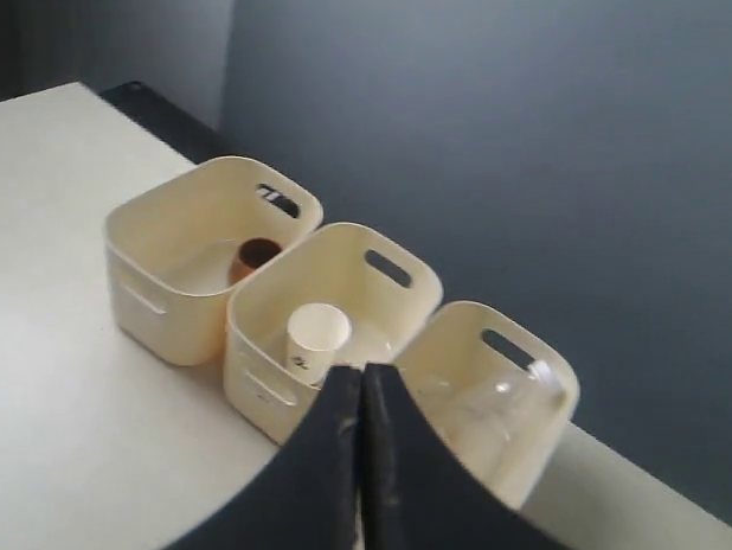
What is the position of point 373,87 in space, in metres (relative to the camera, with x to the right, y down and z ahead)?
(0.015, -0.358, 1.100)

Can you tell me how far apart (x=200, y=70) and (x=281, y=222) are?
69.8 cm

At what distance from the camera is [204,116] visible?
1.396 meters

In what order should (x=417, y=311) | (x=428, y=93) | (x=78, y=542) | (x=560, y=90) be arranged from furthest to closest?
1. (x=428, y=93)
2. (x=560, y=90)
3. (x=417, y=311)
4. (x=78, y=542)

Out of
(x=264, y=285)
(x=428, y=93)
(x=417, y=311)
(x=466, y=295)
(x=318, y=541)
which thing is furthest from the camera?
(x=466, y=295)

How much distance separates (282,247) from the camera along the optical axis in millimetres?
830

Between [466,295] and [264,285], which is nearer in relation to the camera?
[264,285]

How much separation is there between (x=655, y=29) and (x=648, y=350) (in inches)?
21.71

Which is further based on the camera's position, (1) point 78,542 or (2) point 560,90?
(2) point 560,90

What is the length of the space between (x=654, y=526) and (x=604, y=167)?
529 mm

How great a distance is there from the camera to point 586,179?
97.2cm

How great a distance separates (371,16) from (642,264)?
64.1 centimetres

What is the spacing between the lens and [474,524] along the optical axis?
0.067m

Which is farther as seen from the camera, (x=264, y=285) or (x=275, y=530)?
(x=264, y=285)

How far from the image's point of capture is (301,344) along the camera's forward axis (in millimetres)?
677

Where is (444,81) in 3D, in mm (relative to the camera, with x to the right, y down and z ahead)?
(139, -342, 1019)

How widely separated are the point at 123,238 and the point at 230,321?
0.654 ft

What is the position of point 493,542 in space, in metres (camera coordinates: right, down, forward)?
(0.013, 0.028, 0.063)

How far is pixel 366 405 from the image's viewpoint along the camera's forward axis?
99 millimetres

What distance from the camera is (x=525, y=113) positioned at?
0.972 m

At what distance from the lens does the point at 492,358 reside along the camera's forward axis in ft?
2.395

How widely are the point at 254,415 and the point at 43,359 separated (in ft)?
0.810

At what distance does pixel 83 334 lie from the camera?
2.306 feet
